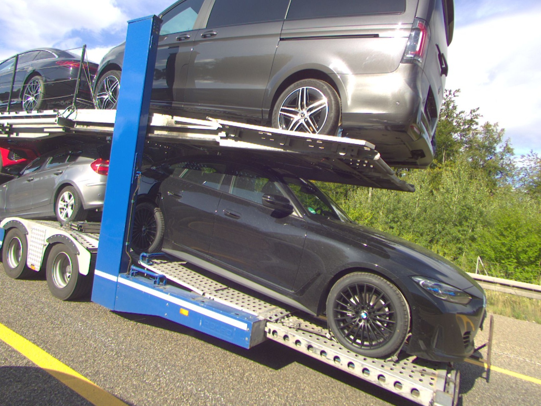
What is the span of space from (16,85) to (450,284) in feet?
23.4

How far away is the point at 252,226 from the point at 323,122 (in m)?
1.15

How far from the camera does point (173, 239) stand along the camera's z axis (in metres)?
3.87

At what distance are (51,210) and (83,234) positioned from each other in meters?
1.40

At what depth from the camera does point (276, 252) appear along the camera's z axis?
305cm

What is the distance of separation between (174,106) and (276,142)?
156 centimetres

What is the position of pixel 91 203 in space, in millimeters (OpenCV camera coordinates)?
(-2636, 15, 4905)

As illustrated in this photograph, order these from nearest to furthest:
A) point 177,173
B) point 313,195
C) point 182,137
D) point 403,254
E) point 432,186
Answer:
point 403,254, point 313,195, point 182,137, point 177,173, point 432,186

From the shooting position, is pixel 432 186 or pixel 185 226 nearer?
pixel 185 226

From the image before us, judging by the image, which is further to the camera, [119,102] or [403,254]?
[119,102]

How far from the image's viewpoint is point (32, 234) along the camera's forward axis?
4866 mm

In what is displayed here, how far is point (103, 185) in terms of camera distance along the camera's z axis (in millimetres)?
4861

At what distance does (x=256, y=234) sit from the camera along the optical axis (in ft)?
10.9

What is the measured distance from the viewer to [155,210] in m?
4.02

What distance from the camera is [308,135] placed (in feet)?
9.55

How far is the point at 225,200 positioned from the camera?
3.60m

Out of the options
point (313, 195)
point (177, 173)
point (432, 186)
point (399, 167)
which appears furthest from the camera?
point (432, 186)

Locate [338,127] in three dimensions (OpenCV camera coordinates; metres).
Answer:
(0.61, -0.66, 3.04)

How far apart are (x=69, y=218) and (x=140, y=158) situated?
7.25ft

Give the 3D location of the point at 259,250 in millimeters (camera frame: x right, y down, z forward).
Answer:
(-104, 448, 3248)

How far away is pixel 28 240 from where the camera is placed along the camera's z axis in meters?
4.94

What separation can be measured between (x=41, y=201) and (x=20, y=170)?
156 centimetres
